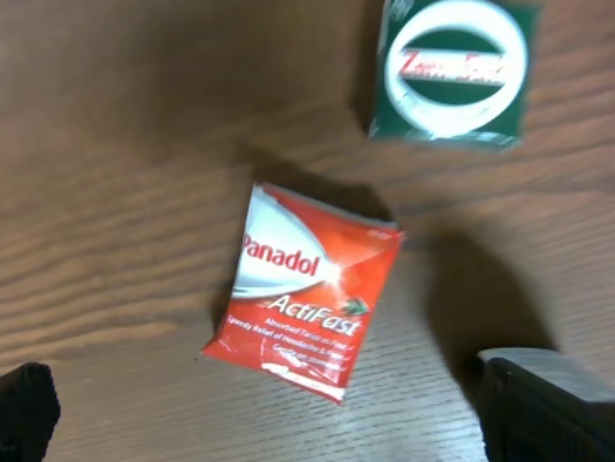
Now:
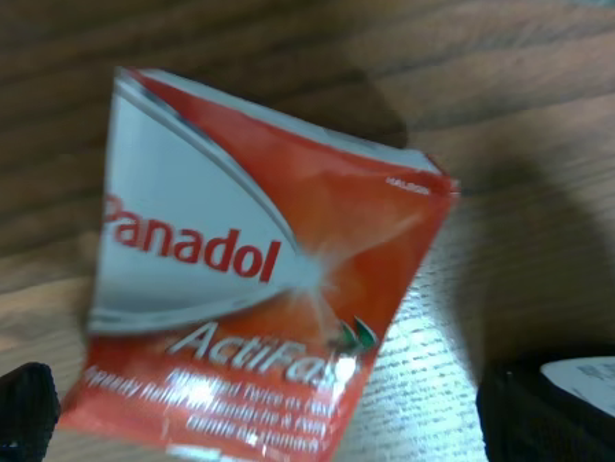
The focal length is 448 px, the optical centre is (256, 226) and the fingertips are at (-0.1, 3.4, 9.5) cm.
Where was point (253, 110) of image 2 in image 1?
[310, 201]
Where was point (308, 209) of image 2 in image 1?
[332, 243]
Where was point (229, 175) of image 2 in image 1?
[299, 227]
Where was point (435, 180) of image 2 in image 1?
[391, 233]
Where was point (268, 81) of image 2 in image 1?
[320, 189]
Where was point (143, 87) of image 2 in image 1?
[263, 190]
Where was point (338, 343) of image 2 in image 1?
[347, 308]
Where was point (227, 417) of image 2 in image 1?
[292, 347]
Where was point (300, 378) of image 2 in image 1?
[328, 327]
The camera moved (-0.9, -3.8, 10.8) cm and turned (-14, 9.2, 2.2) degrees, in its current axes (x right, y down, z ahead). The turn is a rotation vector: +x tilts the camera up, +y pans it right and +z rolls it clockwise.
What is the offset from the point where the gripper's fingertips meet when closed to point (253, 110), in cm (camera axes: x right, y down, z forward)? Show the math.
In image 1: (310, 201)
Lens distortion: small, but the shift is too small to rely on once the turn is undone
Depth by eye ≈ 8.7 cm
Right of the camera = (x - centre x) × depth / focal length = (253 - 256) × 8.7 / 448 = -0.1 cm
Down from the camera = (y - centre y) × depth / focal length = (110 - 226) × 8.7 / 448 = -2.3 cm
From the fingertips = (right, down, depth) - fingertips = (-0.1, -2.3, 8.7) - (-0.1, 3.4, 9.5) = (0.0, -5.7, -0.8) cm
Would closing now pinch that exact spot? no
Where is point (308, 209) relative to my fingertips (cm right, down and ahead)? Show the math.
In image 1: (332, 243)
Lens distortion: small
With the camera's turn undone = (332, 243) rotated by (14, -9.2, -2.2) degrees = (258, 131)
Shift in y = 131 - 209 = -78 px
Pixels from centre = 131 - 226 = -95 px
Depth = (focal length × move down - pixels from centre × move ahead) / shift = (448 × (-3.8) - (-95) × 10.8) / (-78) = (-1702.4 - (-1026)) / (-78) = -676.4 / (-78) = 8.7 cm
Right of the camera = (x - centre x) × depth / focal length = (308 - 256) × 8.7 / 448 = 1.0 cm
Down from the camera = (y - centre y) × depth / focal length = (209 - 226) × 8.7 / 448 = -0.3 cm
From the fingertips = (right, down, depth) - fingertips = (1.0, -0.3, 8.7) - (-0.1, 3.4, 9.5) = (1.1, -3.7, -0.8) cm
Would closing now pinch that exact spot? no
